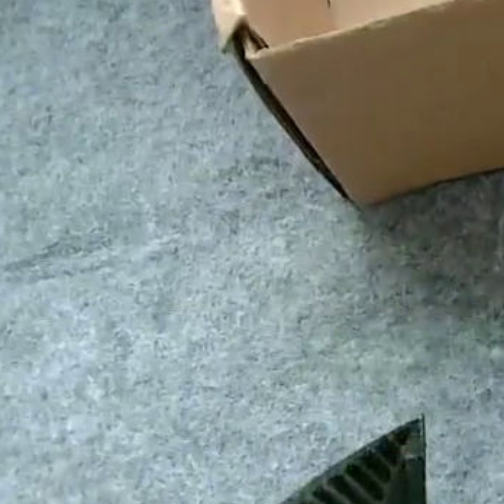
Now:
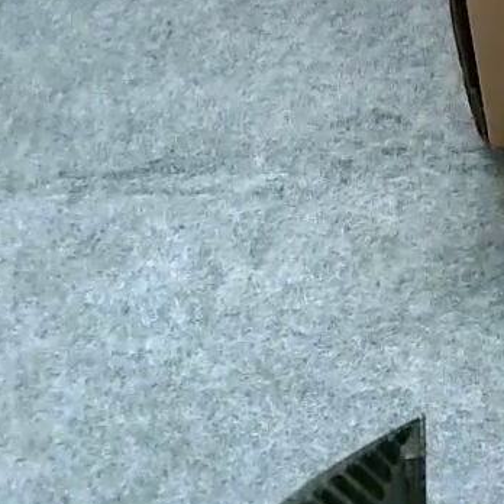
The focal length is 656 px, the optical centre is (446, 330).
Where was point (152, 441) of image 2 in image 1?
out of view
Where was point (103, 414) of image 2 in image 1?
[37, 502]
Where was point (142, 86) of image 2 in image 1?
[31, 174]
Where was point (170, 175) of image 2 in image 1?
[68, 256]
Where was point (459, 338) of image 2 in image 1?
[364, 364]
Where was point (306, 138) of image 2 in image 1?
[191, 196]
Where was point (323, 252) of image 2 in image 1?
[222, 304]
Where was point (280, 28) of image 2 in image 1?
[152, 94]
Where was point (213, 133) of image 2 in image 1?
[103, 208]
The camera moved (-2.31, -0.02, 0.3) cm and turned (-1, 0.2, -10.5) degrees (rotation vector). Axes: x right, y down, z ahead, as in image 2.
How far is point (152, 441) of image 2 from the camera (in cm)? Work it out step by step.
Match in image 1: out of view, so can't triangulate
Estimated depth ~ 14.9 cm
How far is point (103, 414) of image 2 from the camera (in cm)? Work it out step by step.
Match in image 1: (37, 502)
Lens distortion: small
With the camera's turn undone = (37, 502) rotated by (1, -0.2, 10.5) degrees = (12, 413)
Disparity in x = 12 - 103 = -91 px
Pixels from centre = 12 - 446 = -434 px
Depth = (focal length * move right - pixels from centre * move ahead) / disparity = (656 * (-2.31) - (-434) * 0.3) / (-91) = (-1515.36 - (-130.2)) / (-91) = -1385.16 / (-91) = 15.2 cm
